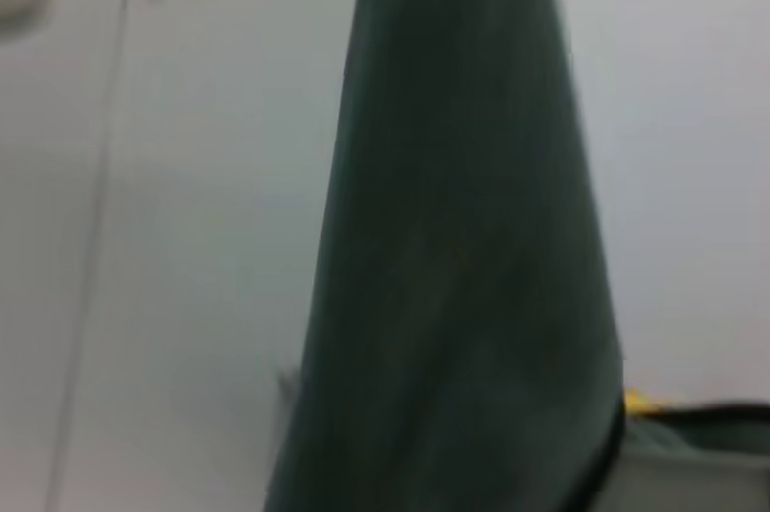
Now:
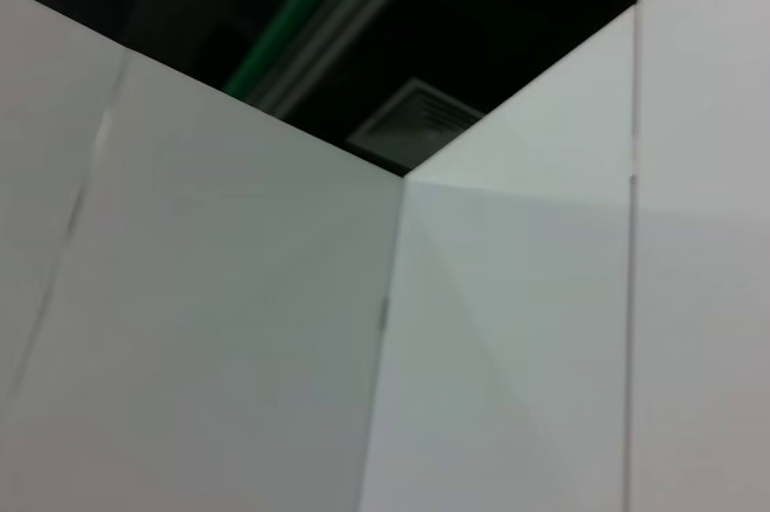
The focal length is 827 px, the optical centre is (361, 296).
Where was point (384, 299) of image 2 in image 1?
out of view
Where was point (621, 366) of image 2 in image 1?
out of view
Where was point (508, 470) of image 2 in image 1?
out of view
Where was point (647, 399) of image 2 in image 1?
out of view
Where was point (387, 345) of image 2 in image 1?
out of view
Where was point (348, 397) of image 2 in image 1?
out of view
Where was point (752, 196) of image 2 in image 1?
out of view
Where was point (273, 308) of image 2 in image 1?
out of view
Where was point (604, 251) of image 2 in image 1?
out of view
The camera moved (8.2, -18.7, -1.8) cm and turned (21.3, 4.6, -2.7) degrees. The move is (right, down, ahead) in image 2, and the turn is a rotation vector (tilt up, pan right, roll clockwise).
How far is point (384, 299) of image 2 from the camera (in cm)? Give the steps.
Same point in image 1: out of view, so can't triangulate
Depth by eye ≈ 95.9 cm
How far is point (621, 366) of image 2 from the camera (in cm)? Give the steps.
Same point in image 1: out of view, so can't triangulate
Depth by eye ≈ 63.1 cm
